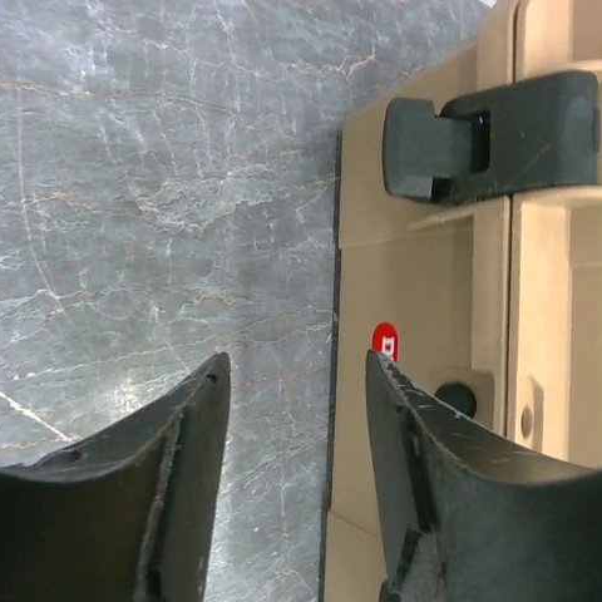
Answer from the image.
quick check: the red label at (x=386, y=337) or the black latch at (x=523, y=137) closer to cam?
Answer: It's the black latch.
